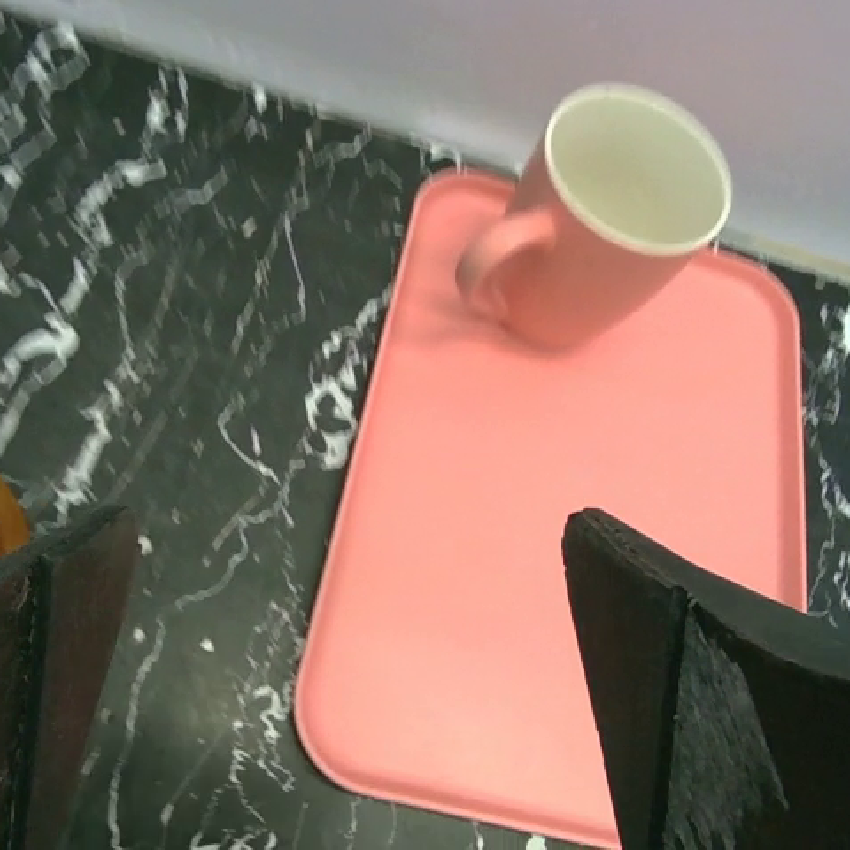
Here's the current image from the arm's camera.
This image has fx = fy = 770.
Q: Tell me if the pink tray at (641, 425) is up or down from the pink cup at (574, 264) in this photo.
A: Down.
Q: if the fingers only open to 52 mm, is the pink cup narrow enough for them?
A: No.
Q: In which horizontal direction must the pink cup be translated to be centred in the frame?
A: Left.
